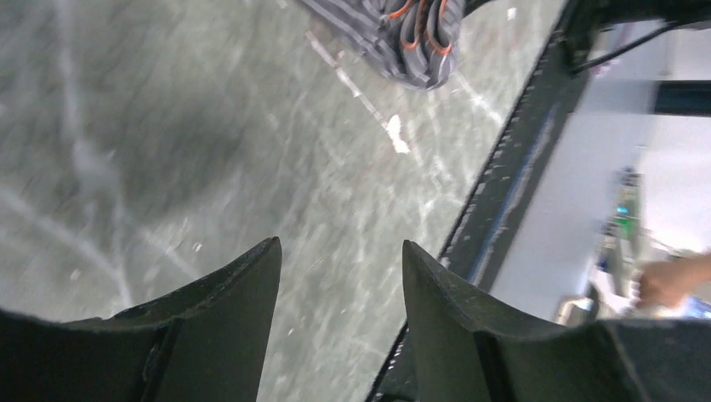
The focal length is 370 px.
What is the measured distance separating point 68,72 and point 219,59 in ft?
0.193

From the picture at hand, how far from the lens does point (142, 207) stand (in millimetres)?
162

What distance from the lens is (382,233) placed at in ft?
0.904

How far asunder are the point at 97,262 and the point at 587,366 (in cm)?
17.9

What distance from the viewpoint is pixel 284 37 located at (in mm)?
189

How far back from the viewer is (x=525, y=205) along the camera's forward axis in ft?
1.401

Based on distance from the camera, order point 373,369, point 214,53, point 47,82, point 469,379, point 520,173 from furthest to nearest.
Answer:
point 520,173, point 373,369, point 214,53, point 47,82, point 469,379

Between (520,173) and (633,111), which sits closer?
(520,173)

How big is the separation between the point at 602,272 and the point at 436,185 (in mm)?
813

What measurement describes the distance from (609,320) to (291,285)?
0.210 meters

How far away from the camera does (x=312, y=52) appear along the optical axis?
7.97 inches

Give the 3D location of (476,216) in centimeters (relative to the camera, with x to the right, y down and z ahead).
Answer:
(12.1, 1.5, 36.5)

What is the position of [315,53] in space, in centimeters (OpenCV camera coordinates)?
(-2.2, -8.1, 20.4)

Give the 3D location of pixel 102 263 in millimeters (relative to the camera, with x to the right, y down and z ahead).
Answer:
(-109, 27, 156)

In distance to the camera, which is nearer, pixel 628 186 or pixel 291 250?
pixel 291 250

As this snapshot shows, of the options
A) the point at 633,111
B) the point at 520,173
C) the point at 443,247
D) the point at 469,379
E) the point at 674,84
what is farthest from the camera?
the point at 674,84

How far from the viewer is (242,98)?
182 mm

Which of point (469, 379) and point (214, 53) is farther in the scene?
point (214, 53)

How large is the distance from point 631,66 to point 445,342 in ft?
2.382

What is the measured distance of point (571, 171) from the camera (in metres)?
0.514

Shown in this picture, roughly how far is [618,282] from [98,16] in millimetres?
1119

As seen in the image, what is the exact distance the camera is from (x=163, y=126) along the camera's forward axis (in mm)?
161

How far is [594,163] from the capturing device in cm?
58.2
